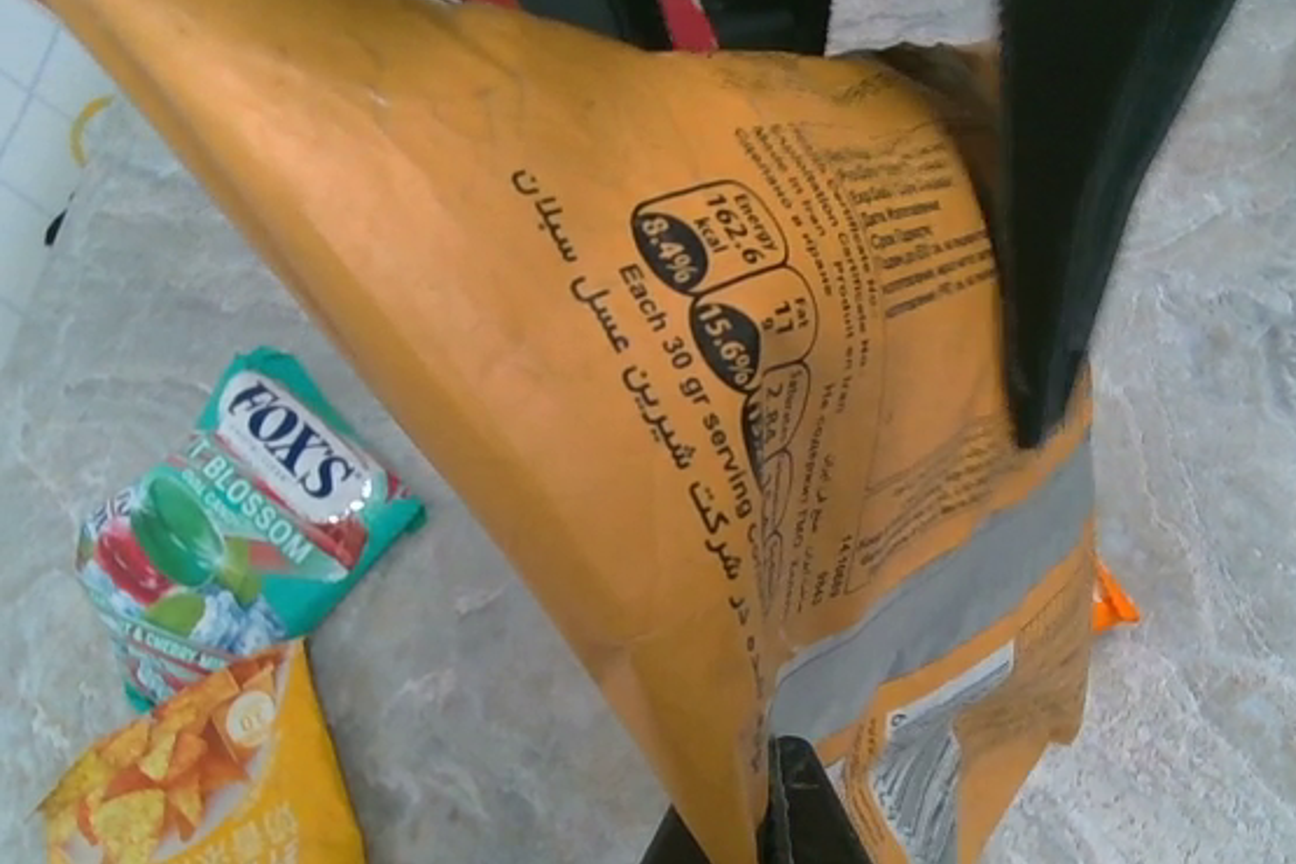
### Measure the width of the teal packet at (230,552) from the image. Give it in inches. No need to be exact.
Just about 5in.

